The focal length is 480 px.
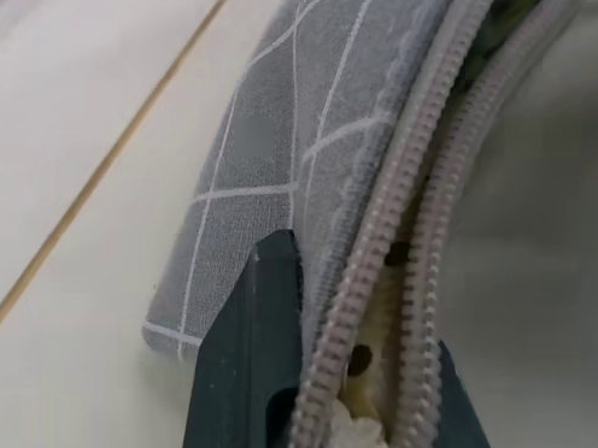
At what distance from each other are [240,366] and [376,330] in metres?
0.018

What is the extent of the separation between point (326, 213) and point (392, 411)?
28mm

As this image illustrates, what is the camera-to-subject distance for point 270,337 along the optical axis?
0.063 meters

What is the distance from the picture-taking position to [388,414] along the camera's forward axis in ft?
0.202

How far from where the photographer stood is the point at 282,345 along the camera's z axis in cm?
6.3

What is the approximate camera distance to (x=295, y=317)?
0.216ft

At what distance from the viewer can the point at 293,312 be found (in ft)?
0.218

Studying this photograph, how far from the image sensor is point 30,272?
190mm

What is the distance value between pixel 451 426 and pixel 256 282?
33 millimetres

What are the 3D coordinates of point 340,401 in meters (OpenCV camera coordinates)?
(0.005, 0.023, 0.062)

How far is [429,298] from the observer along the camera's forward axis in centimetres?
6.3

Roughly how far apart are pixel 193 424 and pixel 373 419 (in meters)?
0.022

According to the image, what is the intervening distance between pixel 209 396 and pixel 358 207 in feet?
0.102

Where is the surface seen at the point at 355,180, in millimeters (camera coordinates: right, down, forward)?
(7, -6, 65)

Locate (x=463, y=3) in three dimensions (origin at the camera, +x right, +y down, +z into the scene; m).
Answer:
(0.023, -0.031, 0.067)

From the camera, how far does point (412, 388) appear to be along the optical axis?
60mm

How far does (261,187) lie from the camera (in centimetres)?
12.1
